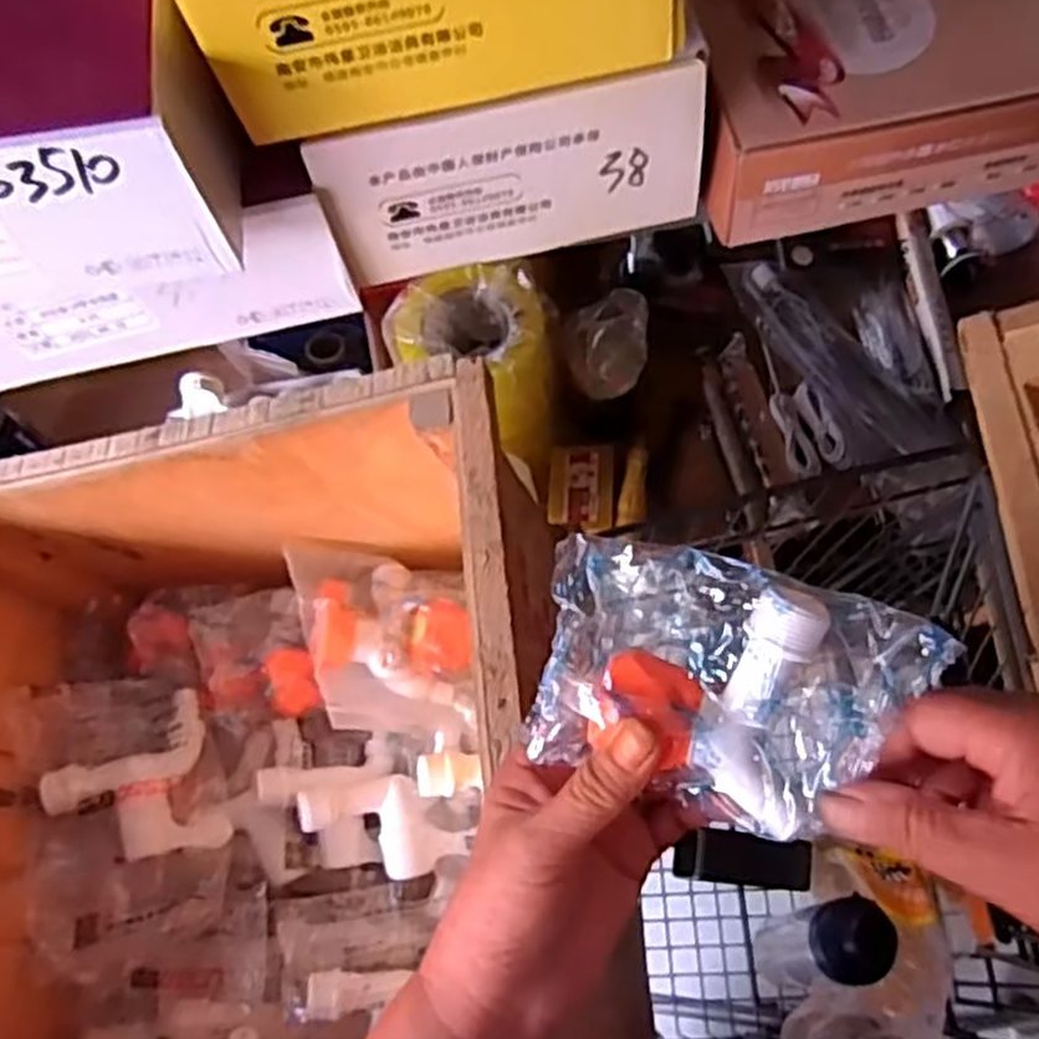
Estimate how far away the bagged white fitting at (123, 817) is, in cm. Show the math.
Edge pixels: (125, 679), (125, 976)
Actual span ≈ 17.6 cm
Span in the image = 976 - 679 = 297 px
Focal length ≈ 900 px
Distance = focal length · actual span / span in the image = 900 · 17.6 / 297 = 53.3 cm
